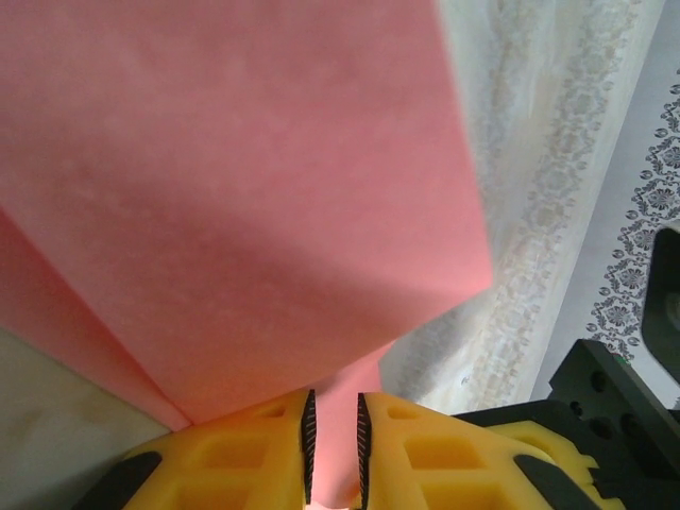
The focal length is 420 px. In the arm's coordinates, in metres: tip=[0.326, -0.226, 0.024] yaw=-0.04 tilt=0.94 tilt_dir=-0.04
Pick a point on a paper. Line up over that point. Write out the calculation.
Paper: pixel (244, 201)
Where the gripper would land: (319, 401)
Gap right in the image ≈ -0.017 m
Gap up in the image ≈ 0.053 m
Image right, in the arm's axes = (cos(yaw), sin(yaw)) = (cos(-0.04), sin(-0.04)) = (0.999, -0.040)
Image up, in the arm's axes = (-sin(yaw), cos(yaw)) = (0.040, 0.999)
Move = gap right * image right + gap up * image up = -0.017 * (0.999, -0.040) + 0.053 * (0.040, 0.999) = (-0.015, 0.054) m
Goal = tip + move = (0.326, -0.226) + (-0.015, 0.054) = (0.311, -0.172) m
Length of the move = sqrt((-0.015)^2 + 0.054^2) = 0.056 m
Lined up before moving (within 0.02 m)? 0.056 >= 0.02, so no
